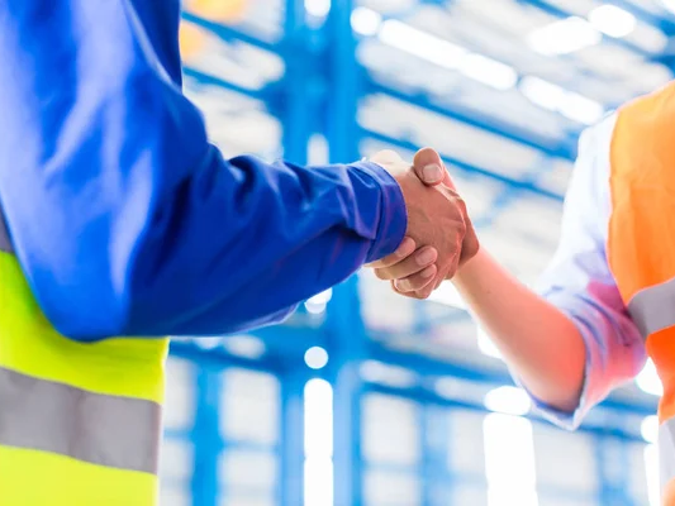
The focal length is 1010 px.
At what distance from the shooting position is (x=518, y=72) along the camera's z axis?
886cm

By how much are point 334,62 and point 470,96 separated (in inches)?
70.7

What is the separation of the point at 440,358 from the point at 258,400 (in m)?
1.65

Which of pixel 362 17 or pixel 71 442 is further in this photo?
pixel 362 17

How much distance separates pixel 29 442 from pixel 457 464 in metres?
8.39

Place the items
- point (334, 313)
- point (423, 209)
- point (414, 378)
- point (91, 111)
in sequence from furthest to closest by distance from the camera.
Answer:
point (414, 378) > point (334, 313) > point (423, 209) > point (91, 111)

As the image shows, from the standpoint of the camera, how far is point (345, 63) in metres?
7.45

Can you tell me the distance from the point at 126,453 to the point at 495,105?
27.5 feet

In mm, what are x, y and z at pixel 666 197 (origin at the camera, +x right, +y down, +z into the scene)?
(432, -72, 1322)

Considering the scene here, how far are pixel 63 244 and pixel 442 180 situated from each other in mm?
561

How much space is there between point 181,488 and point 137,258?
21.4 ft

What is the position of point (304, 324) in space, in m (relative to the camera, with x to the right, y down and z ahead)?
(-0.23, 0.49, 6.91)

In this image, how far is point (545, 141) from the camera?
903 centimetres

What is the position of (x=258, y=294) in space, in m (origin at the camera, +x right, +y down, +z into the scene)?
(-0.07, 0.04, 0.90)

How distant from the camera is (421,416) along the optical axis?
867cm

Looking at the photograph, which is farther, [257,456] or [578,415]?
[257,456]

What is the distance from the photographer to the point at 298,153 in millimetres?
7072

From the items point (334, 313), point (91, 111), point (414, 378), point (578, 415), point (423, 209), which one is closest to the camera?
point (91, 111)

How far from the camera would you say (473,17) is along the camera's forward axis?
8.64m

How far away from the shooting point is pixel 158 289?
81cm

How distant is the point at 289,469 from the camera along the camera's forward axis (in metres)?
6.86

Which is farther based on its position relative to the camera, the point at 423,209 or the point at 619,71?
the point at 619,71

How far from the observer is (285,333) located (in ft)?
22.6
